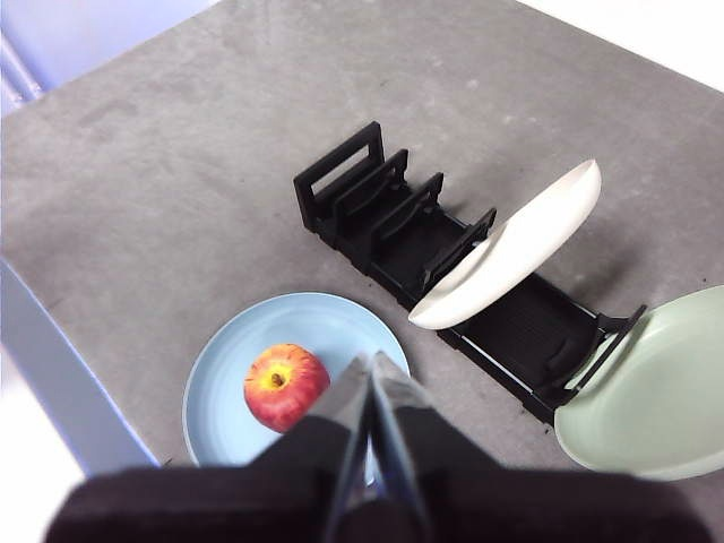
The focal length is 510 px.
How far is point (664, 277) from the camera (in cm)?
52.6
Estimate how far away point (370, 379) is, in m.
0.113
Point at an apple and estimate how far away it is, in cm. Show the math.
Location: (287, 378)
Edge pixels: (253, 413), (312, 354)
Span in the image = √((312 - 253)² + (413 - 354)²) = 83 px
Physical span ≈ 6.5 cm
Distance = focal length × physical span / span in the image = 510 × 6.5 / 83 = 39.9 cm
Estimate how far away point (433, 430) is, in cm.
9.1
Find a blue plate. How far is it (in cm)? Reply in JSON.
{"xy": [333, 327], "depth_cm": 50.0}
